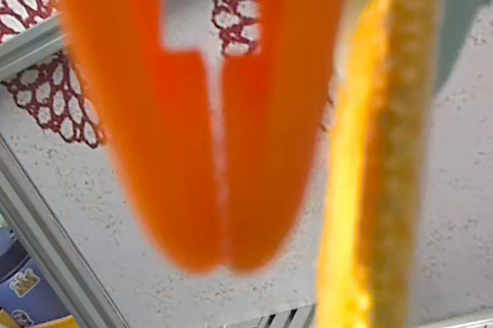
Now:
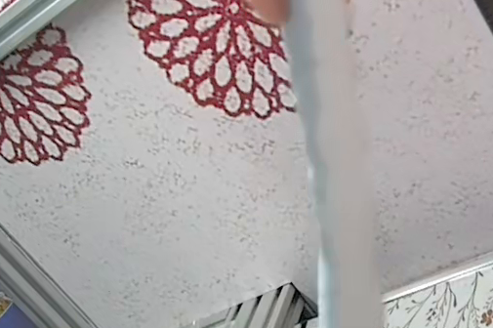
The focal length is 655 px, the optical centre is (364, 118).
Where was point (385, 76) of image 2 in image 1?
[459, 108]
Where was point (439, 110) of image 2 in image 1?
out of view
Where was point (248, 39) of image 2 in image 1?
hidden
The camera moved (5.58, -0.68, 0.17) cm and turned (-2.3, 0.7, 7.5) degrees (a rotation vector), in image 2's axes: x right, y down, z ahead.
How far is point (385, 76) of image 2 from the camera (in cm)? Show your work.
In image 1: (459, 108)
Lens distortion: small
Corrected for the turn = (459, 108) rotated by (2.3, -0.7, -7.5) degrees = (447, 70)
Disparity in x = 447 - 385 = 62 px
Pixels from centre = 447 - 364 = 83 px
Depth = (focal length * move right - pixels from centre * move ahead) / disparity = (655 * 5.58 - 83 * 0.17) / 62 = (3654.9 - 14.11) / 62 = 3640.79 / 62 = 58.7 cm
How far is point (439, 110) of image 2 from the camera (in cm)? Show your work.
In image 1: out of view, so can't triangulate
Depth by eye: about 58.6 cm
